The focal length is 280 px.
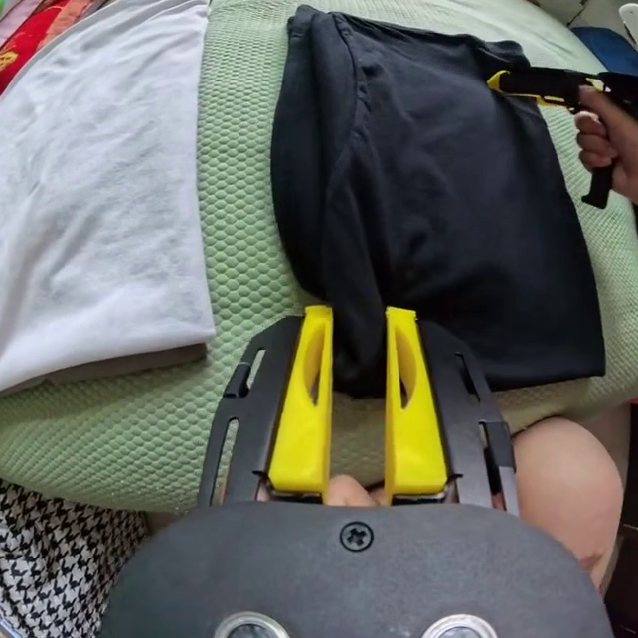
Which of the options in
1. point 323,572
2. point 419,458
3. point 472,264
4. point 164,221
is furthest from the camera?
point 472,264

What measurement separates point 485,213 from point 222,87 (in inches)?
8.40

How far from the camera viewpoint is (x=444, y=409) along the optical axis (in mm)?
73

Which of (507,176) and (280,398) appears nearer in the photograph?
(280,398)

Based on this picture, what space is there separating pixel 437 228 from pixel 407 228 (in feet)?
0.076

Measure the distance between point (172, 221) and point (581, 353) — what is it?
31.4cm

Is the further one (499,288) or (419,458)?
(499,288)

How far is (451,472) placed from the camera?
5.9 centimetres

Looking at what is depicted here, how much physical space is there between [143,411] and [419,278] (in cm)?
18.5

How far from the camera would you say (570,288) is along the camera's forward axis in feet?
0.573

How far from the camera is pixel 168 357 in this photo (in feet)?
0.464

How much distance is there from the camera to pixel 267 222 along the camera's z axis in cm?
15.5

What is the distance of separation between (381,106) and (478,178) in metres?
0.094

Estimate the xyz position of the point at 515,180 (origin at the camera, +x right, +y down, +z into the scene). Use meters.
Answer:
(0.164, -0.122, 0.184)

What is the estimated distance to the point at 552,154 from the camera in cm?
18.9

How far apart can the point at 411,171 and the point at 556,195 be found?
0.518 ft

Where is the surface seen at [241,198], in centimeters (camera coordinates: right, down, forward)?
(-4.6, -7.0, 15.3)

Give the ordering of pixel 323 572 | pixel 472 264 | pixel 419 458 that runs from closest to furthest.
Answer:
pixel 323 572 < pixel 419 458 < pixel 472 264

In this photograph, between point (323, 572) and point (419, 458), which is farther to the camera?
point (419, 458)

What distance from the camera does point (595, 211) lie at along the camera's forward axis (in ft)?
0.623

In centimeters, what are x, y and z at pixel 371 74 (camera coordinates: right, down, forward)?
(3.4, -20.0, 17.3)

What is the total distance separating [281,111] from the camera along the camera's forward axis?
0.153 metres

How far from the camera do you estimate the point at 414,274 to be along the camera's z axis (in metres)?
0.165
